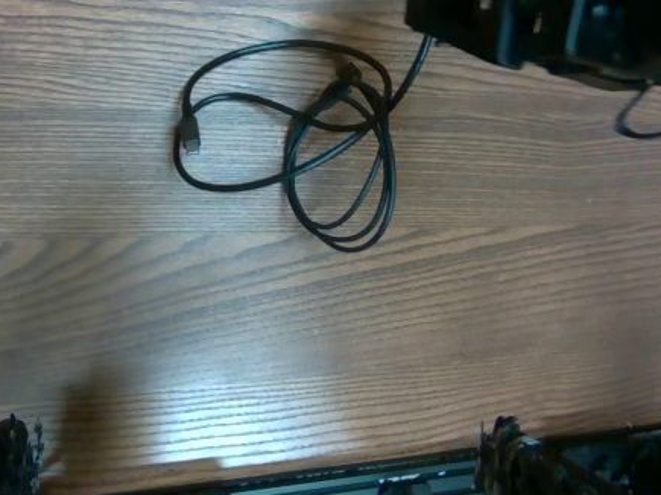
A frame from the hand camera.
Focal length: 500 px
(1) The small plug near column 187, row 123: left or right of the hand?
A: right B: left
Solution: B
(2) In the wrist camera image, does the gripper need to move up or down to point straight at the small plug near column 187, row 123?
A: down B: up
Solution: B
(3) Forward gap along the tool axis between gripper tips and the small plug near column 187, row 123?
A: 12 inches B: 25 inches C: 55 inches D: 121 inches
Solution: A
